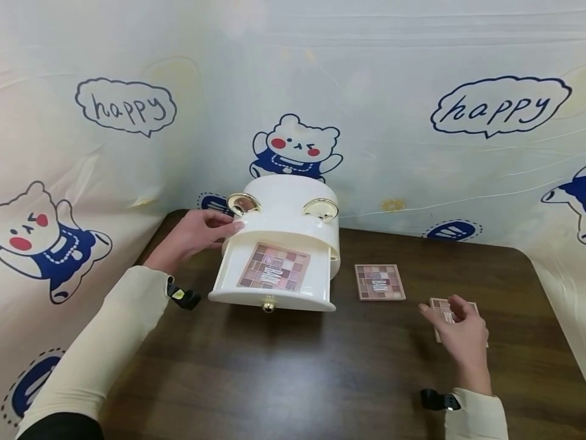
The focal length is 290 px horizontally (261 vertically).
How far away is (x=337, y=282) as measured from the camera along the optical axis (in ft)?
2.333

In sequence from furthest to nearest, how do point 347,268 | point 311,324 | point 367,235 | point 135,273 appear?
point 367,235 > point 347,268 > point 311,324 > point 135,273

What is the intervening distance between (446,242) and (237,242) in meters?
0.624

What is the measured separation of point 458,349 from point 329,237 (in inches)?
11.01

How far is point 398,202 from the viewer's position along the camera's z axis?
673 mm

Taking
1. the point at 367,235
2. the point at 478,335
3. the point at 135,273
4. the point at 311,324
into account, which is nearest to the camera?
the point at 135,273

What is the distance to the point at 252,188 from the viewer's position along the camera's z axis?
621mm

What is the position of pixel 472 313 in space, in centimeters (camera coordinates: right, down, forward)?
(30.8, 17.7, 48.3)

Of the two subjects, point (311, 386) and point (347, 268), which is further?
point (347, 268)

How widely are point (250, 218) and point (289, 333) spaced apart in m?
0.288

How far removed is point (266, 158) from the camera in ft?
2.044

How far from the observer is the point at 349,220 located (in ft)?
2.556

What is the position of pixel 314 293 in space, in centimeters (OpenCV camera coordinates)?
(3.6, 13.6, 47.5)

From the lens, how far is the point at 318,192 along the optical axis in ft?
1.958

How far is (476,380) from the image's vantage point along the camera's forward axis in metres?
0.410

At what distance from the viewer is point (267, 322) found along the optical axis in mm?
625

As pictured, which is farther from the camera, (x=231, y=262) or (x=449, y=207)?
(x=449, y=207)

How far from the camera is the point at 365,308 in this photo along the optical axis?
653mm

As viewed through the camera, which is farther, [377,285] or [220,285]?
[377,285]

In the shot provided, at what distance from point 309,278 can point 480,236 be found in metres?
0.527

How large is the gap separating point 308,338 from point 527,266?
24.83 inches

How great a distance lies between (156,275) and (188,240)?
0.076 m

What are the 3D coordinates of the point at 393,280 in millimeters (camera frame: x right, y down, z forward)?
(245, 165, 692)
